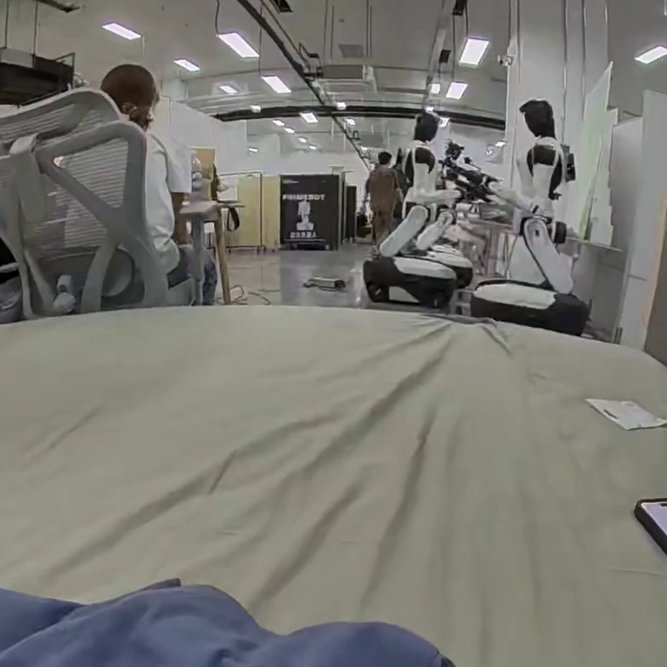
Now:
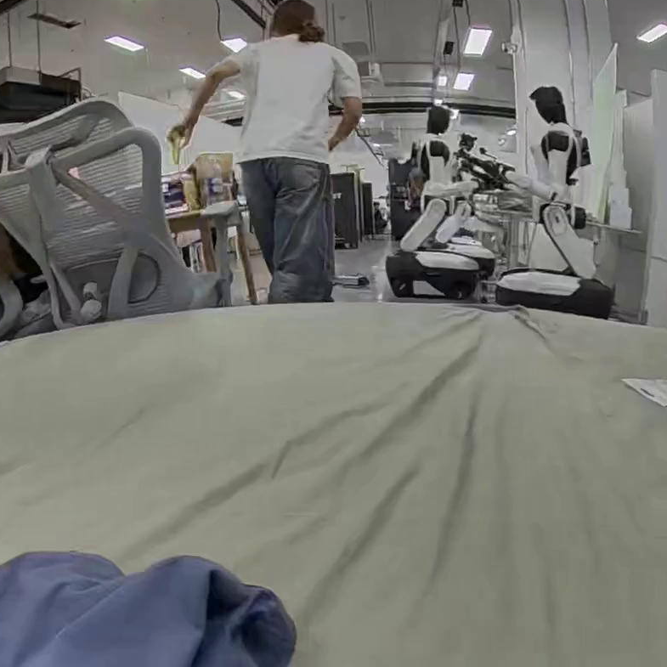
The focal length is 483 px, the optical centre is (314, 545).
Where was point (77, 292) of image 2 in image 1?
[51, 284]
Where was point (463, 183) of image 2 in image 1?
[446, 192]
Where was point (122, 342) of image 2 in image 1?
[88, 338]
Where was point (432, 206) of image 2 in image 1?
[414, 212]
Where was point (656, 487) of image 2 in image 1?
[610, 515]
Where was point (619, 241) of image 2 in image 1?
[599, 258]
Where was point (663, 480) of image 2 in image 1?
[618, 508]
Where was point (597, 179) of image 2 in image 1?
[581, 195]
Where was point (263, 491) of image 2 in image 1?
[202, 505]
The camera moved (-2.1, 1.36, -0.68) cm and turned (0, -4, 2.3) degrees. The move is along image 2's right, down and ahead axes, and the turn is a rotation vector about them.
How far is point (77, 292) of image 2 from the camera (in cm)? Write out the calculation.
Match in image 1: (51, 284)
Lens distortion: too large to triangulate
Estimated depth ~ 110.7 cm
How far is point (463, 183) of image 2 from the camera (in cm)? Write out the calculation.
Match in image 1: (446, 192)
Lens distortion: too large to triangulate
Estimated depth ~ 266.0 cm
